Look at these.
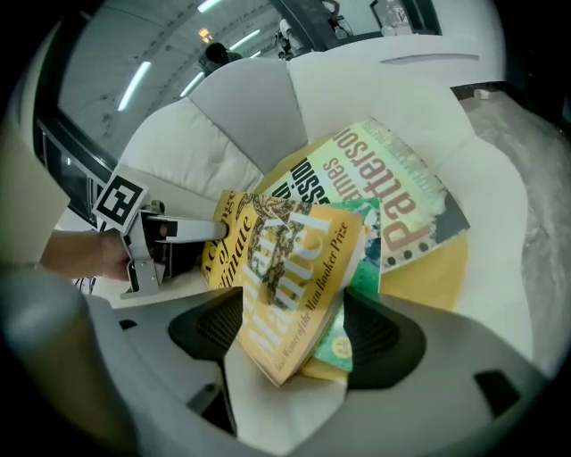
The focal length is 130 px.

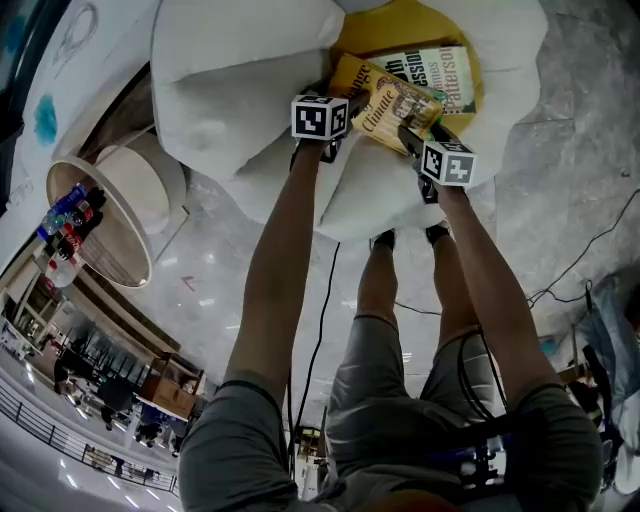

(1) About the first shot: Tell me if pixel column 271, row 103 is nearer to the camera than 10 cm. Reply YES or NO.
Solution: NO
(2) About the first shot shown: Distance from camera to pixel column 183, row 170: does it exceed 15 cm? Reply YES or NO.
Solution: YES
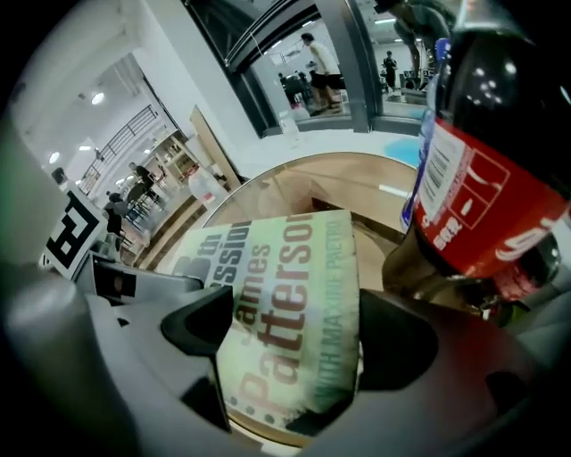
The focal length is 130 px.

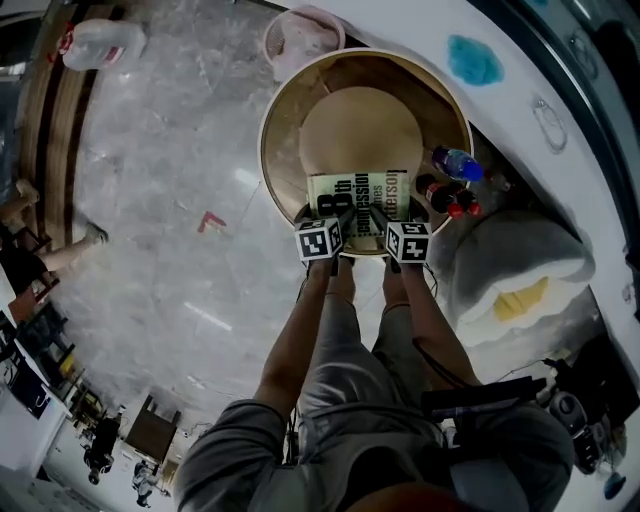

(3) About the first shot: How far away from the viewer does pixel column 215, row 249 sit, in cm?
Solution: 19.7 cm
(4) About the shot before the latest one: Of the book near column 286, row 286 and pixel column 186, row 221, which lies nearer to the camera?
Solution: the book near column 286, row 286
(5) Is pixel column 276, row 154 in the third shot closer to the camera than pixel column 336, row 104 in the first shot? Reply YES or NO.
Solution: NO
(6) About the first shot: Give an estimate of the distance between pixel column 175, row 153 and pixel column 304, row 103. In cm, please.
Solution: 30.1 cm
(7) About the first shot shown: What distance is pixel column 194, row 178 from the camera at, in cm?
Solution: 24.6 cm
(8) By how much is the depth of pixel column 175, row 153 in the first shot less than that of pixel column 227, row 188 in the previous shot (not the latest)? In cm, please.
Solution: 135.2 cm
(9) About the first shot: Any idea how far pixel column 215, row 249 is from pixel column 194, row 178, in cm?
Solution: 17.2 cm
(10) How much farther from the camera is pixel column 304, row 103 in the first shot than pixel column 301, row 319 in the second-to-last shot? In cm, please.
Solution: 16.2 cm
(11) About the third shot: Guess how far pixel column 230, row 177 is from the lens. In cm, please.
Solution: 159.7 cm
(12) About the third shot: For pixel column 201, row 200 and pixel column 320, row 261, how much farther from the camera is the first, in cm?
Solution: 108.7 cm
